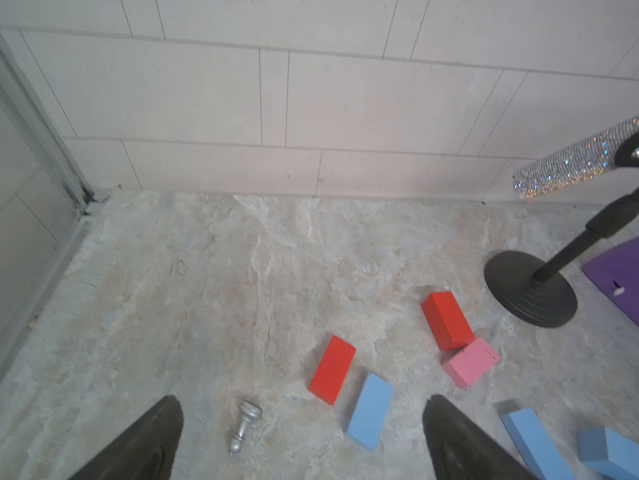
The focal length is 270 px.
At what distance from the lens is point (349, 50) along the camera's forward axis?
35.5 centimetres

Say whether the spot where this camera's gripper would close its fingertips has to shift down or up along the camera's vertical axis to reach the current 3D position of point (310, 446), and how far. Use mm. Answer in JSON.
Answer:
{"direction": "down", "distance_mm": 124}

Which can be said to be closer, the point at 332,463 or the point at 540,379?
the point at 332,463

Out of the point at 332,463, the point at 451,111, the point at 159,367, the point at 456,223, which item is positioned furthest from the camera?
the point at 456,223

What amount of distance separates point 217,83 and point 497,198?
51.7cm

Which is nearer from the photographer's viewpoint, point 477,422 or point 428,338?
point 477,422

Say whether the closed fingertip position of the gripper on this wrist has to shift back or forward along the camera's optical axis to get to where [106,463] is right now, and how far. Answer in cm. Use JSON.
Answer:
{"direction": "back", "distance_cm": 3.5}

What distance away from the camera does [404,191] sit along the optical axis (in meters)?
0.503

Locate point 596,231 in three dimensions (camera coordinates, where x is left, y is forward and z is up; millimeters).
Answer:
(-295, 306, 8)

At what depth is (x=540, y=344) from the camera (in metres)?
0.337

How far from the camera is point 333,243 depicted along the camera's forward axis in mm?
402

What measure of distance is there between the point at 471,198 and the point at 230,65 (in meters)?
0.461

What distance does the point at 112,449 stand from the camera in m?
0.063

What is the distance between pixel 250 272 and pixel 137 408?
17.5 cm

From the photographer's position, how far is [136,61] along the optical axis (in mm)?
341

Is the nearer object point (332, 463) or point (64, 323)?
point (332, 463)

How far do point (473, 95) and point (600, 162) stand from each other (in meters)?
0.167

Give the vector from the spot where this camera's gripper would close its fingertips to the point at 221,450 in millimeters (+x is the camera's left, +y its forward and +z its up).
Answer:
(82, 136, -122)

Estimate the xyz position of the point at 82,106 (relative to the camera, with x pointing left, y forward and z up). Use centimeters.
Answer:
(32.7, 35.7, 17.2)

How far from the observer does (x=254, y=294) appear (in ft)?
1.085

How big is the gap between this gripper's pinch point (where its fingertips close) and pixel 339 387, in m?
0.191

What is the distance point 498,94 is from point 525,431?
1.302 ft

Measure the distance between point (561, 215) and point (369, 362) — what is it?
0.459 metres

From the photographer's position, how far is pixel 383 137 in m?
0.436

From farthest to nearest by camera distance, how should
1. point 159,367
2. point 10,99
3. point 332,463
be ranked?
point 10,99 > point 159,367 > point 332,463

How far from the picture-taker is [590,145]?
1.110 ft

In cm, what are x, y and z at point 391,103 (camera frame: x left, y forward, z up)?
(-10.3, 40.4, 18.4)
